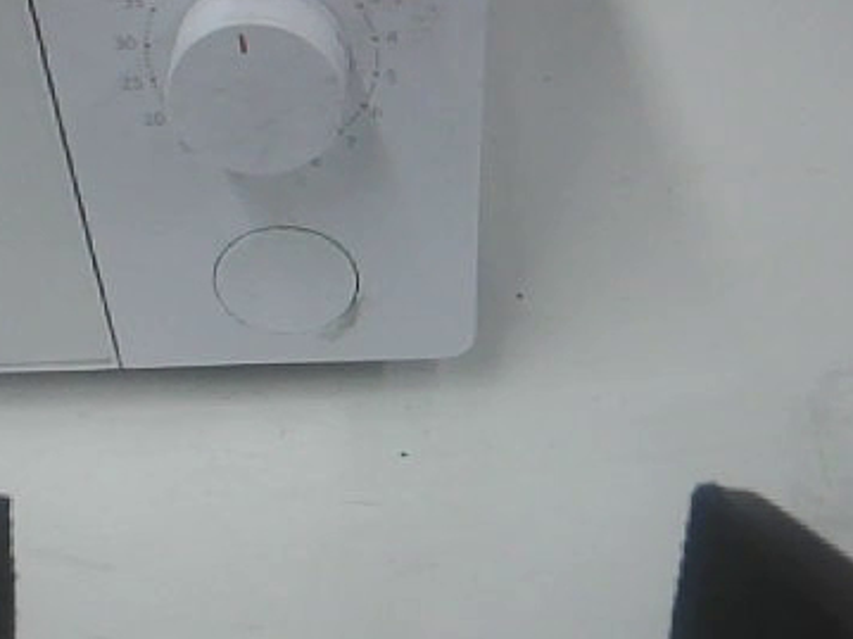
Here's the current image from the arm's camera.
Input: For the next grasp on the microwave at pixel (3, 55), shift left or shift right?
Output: Hmm, left.
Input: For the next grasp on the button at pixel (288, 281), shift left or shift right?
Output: Hmm, left.
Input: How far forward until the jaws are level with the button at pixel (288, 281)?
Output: About 168 mm.
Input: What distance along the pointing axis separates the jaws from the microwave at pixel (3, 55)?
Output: 151 mm or so.
